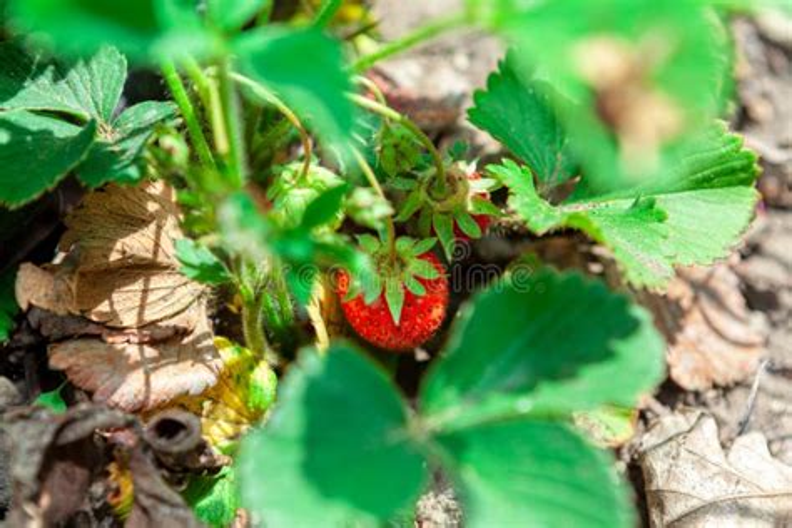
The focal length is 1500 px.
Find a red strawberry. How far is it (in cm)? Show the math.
Position in the image: (411, 311)
Endpoints: (348, 321), (446, 301)
Span in pixels = sqrt((446 - 348)^2 + (321 - 301)^2) = 100 px
True span ≈ 2.5 cm
Depth = focal length * true span / span in pixels = 1500 * 2.5 / 100 = 37.5 cm
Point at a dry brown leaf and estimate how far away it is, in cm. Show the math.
Position in the image: (124, 303)
Endpoints: (96, 192), (152, 406)
Span in pixels = sqrt((152 - 96)^2 + (406 - 192)^2) = 221 px
True span ≈ 5.4 cm
Depth = focal length * true span / span in pixels = 1500 * 5.4 / 221 = 36.7 cm
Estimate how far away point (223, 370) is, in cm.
36.9
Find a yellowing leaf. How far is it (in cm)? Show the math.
Position in the image: (234, 396)
Endpoints: (213, 445), (253, 355)
Span in pixels = sqrt((253 - 213)^2 + (445 - 355)^2) = 98 px
True span ≈ 2.4 cm
Depth = focal length * true span / span in pixels = 1500 * 2.4 / 98 = 36.7 cm
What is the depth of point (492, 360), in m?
0.29
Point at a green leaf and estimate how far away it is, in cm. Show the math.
Position in the image: (655, 211)
Endpoints: (525, 221), (756, 201)
Span in pixels = sqrt((756 - 525)^2 + (221 - 201)^2) = 232 px
True span ≈ 5.7 cm
Depth = focal length * true span / span in pixels = 1500 * 5.7 / 232 = 36.9 cm
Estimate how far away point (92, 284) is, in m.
0.37
